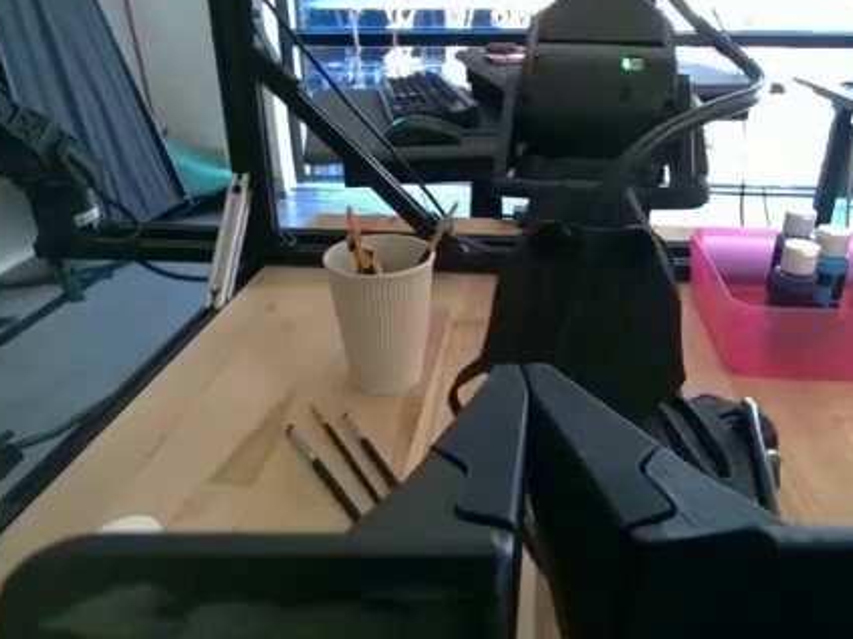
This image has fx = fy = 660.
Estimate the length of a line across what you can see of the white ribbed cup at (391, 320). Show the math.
True size ≈ 12.3 cm
Endpoints: (372, 237), (407, 388)
Size in the image = √((407 - 372)² + (388 - 237)²) = 155 px
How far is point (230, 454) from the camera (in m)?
0.45
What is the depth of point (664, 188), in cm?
24.9
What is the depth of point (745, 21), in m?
3.27
